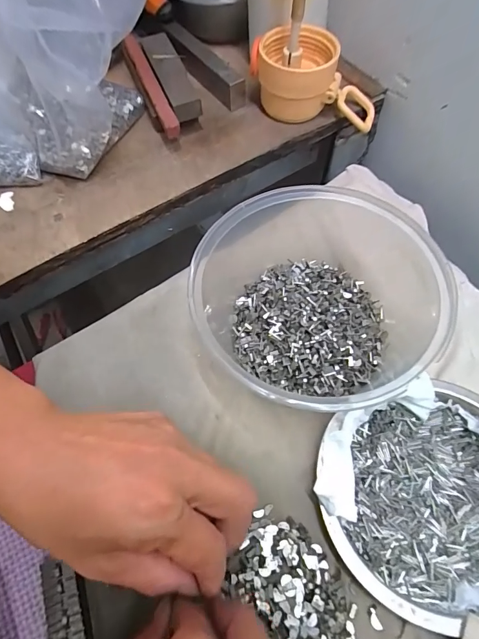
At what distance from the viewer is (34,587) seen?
20.6 cm

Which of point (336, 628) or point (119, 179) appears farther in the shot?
point (119, 179)

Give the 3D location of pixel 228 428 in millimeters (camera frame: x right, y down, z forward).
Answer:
(-7, 69, 236)

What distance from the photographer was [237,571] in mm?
202

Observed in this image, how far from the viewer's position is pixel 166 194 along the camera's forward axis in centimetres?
29.7

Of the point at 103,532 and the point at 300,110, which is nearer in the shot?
the point at 103,532

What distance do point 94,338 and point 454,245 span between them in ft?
1.428

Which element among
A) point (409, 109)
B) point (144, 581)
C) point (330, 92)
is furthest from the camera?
point (409, 109)

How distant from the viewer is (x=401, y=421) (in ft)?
0.752

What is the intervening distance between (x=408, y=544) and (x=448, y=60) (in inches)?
14.01

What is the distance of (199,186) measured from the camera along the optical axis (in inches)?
11.92

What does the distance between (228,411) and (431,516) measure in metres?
0.128

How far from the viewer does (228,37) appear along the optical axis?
0.383 metres

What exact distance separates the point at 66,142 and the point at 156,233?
3.81 inches

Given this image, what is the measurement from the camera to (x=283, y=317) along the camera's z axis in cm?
25.2

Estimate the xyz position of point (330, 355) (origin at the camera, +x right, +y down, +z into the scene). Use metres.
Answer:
(0.059, 0.023, 0.241)

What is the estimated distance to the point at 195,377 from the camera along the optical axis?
25.5 cm

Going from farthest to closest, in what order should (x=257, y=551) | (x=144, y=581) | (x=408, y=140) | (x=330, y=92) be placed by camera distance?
1. (x=408, y=140)
2. (x=330, y=92)
3. (x=257, y=551)
4. (x=144, y=581)

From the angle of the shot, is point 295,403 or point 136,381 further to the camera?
point 136,381

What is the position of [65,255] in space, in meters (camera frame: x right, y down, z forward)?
(-0.131, -0.048, 0.282)

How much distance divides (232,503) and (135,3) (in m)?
0.302

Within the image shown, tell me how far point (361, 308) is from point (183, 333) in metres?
0.126

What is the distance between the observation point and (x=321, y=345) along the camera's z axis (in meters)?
0.243
